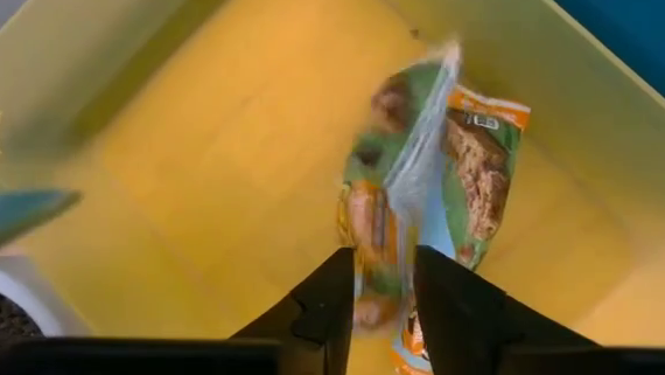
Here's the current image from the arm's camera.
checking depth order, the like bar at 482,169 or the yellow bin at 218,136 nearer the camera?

In the depth comparison of the like bar at 482,169 and the yellow bin at 218,136, the closer one is the like bar.

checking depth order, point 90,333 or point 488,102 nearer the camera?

In the depth comparison of point 90,333 and point 488,102, the closer one is point 90,333.

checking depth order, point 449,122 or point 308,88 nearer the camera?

In the depth comparison of point 449,122 and point 308,88, the closer one is point 449,122.

